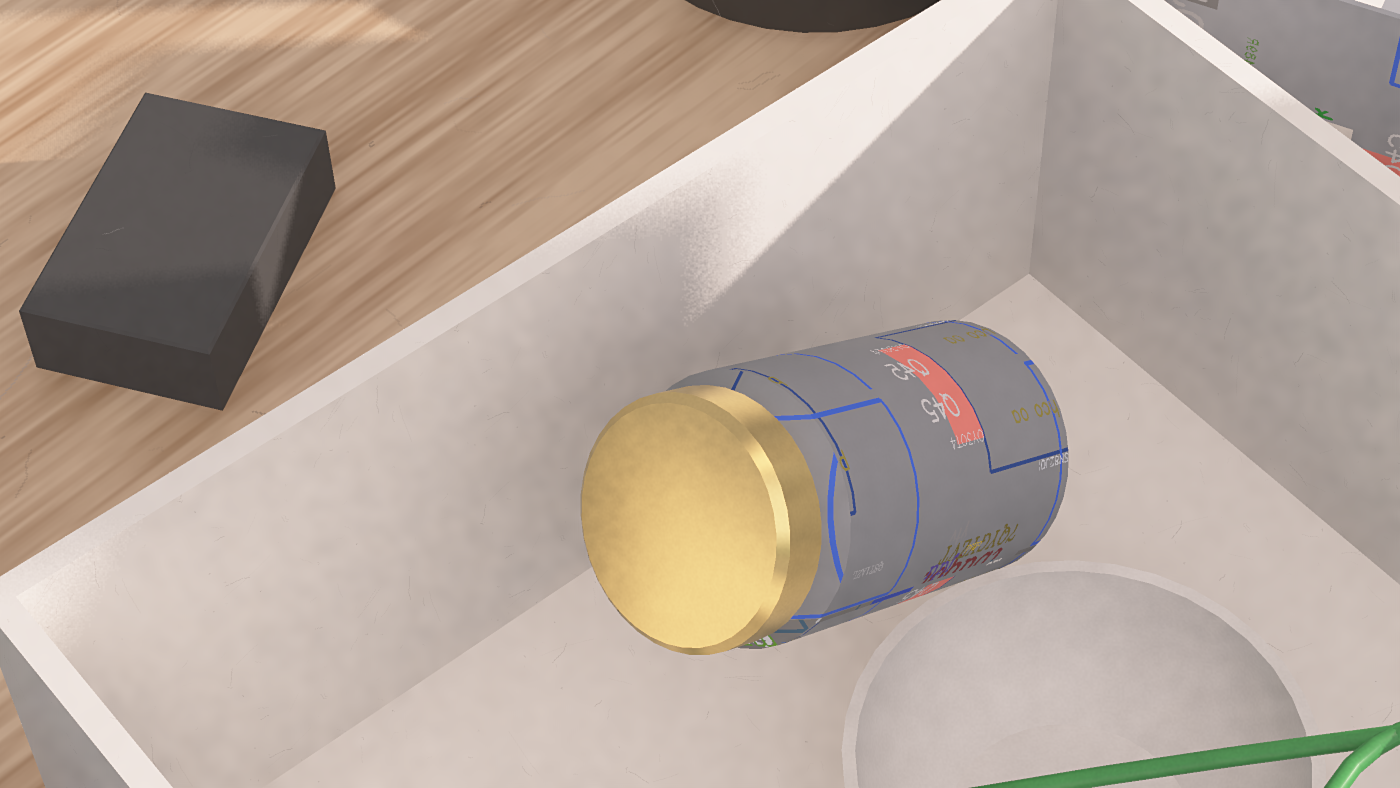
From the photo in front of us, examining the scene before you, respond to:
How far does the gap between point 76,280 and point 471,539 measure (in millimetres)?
148

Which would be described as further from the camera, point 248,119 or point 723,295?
point 248,119

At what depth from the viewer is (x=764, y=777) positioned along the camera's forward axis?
0.691m

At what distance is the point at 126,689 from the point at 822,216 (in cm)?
19.7

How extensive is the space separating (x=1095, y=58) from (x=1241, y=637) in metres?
0.144

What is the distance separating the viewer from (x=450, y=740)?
699mm

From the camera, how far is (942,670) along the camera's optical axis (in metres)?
0.686

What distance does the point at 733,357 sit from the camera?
712mm

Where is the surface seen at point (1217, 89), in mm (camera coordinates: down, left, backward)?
(-70, -119, -674)

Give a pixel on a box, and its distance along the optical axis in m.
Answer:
(180,251), 0.768 m

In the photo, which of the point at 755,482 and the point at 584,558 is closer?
the point at 755,482

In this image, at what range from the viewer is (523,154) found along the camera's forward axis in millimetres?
821

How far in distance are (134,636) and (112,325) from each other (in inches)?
6.02

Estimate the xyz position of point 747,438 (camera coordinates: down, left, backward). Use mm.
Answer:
(9, -10, -600)

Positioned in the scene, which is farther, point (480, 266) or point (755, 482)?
point (480, 266)

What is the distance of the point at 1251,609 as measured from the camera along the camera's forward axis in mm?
718

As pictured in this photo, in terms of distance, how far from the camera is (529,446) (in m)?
0.676

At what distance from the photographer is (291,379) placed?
2.535ft
